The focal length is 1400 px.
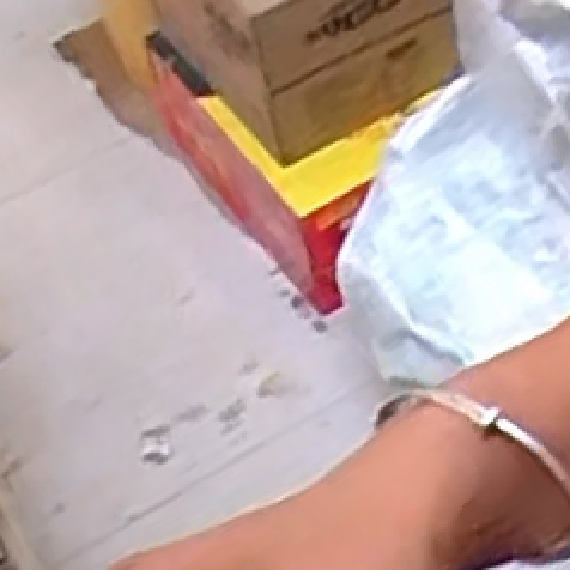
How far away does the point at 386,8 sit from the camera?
168.1cm

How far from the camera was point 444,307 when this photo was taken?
1494mm

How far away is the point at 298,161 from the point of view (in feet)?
5.970

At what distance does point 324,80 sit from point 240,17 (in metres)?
0.135

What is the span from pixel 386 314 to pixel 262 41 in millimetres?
375

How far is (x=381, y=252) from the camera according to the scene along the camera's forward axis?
60.94 inches

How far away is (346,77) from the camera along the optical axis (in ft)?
5.679

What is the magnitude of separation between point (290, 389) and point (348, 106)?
0.376m

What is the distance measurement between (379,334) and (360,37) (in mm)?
396

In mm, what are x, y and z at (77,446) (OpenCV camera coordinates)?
(-257, 202, 1790)

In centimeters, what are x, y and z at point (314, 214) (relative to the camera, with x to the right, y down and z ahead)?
(3.9, -9.1, 180.3)

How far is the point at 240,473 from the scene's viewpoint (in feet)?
5.874

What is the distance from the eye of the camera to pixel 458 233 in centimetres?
157.1

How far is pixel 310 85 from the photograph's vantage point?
5.592ft

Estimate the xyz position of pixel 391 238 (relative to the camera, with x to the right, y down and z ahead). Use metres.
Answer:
(0.118, -0.052, 1.550)

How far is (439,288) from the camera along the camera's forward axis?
1.512 meters

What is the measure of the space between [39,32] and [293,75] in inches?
38.94

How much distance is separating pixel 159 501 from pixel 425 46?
665 mm
